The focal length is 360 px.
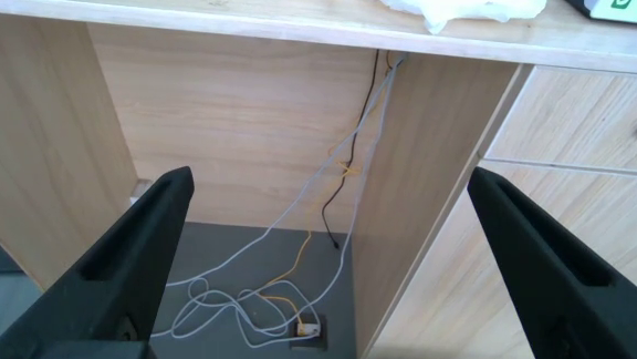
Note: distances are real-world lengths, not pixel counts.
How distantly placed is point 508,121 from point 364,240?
2.362 feet

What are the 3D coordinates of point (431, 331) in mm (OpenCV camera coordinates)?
(263, 355, 875)

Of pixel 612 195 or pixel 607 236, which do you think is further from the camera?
pixel 607 236

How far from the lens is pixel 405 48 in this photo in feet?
1.304

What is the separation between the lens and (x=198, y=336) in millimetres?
1102

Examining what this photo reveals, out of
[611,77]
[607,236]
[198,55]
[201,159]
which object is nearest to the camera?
[611,77]

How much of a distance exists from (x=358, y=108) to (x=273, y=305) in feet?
2.173

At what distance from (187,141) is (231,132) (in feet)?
0.467

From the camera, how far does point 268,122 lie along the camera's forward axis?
3.494ft

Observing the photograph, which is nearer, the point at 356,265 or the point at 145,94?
the point at 145,94

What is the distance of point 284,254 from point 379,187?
18.72 inches

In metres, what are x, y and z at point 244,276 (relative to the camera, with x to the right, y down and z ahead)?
(-0.248, 0.325, 1.242)

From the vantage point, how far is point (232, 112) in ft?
3.432

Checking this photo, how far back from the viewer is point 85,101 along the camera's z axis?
2.970ft

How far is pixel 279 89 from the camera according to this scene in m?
0.991

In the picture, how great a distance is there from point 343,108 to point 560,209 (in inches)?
23.10

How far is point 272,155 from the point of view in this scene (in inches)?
45.20

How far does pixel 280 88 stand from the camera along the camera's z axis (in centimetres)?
98.9

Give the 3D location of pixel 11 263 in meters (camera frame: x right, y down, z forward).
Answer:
(-1.006, 0.273, 1.194)

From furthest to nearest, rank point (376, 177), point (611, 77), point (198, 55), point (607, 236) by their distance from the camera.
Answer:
point (376, 177) → point (198, 55) → point (607, 236) → point (611, 77)

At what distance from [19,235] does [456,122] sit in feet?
2.775

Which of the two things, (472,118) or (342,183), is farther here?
(342,183)

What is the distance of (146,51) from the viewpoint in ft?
3.046
